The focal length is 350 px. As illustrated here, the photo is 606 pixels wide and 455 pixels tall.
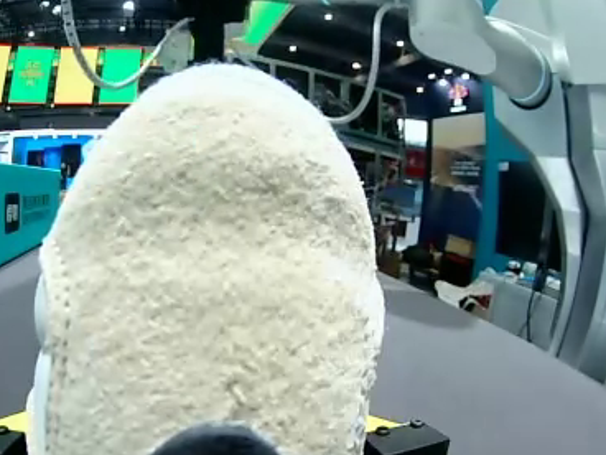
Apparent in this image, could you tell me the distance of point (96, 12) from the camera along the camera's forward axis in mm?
3913

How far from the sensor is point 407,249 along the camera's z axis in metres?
4.33

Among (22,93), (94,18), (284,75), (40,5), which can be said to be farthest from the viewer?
(94,18)

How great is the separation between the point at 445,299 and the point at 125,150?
2.38 meters

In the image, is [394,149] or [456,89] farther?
[456,89]

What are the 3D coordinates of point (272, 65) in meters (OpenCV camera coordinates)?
(-0.153, -1.192, 2.365)

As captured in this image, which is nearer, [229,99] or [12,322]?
[229,99]

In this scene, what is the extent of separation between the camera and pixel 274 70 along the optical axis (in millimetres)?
2372

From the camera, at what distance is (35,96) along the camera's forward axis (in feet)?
12.49

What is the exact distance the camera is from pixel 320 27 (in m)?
5.18

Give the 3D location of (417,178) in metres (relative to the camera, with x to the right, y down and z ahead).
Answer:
(1.617, -0.699, 4.658)

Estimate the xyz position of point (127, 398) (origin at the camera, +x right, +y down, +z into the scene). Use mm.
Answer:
(-28, 28, 47)

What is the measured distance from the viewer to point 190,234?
6.0cm

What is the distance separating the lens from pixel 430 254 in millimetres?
4143

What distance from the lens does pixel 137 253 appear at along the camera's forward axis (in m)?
0.06

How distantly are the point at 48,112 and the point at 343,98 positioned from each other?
4216 mm

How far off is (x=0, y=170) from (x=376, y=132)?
108.17 inches

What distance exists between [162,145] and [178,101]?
0.038 feet

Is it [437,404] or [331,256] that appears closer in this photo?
[331,256]

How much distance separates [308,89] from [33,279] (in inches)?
97.57

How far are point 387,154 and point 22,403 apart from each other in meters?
2.94

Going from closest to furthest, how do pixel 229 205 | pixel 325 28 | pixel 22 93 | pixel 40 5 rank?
pixel 229 205 < pixel 40 5 < pixel 22 93 < pixel 325 28

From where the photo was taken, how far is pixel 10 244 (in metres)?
0.35
